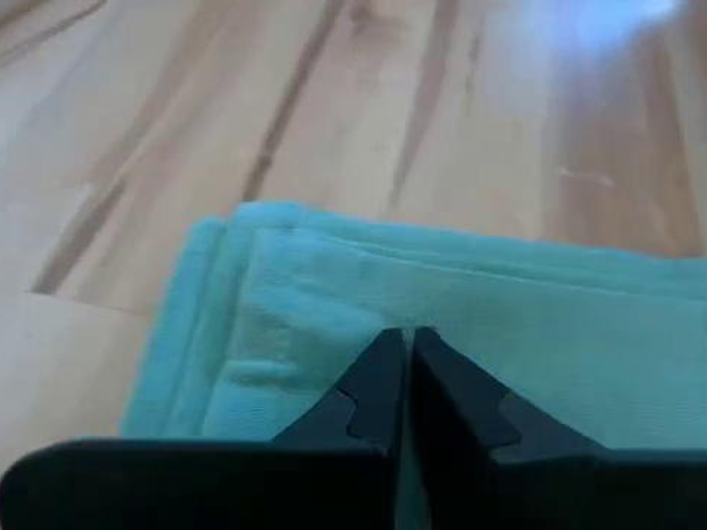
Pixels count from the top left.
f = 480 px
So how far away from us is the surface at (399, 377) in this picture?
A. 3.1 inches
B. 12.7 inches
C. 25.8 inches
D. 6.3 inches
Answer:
A
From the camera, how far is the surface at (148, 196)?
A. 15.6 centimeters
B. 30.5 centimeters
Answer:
A
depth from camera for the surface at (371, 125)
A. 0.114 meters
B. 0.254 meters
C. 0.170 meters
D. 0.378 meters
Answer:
C
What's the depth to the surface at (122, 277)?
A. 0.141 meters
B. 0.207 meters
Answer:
A
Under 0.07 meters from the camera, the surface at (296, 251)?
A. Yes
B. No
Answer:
B
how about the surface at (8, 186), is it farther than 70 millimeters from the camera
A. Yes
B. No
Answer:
A
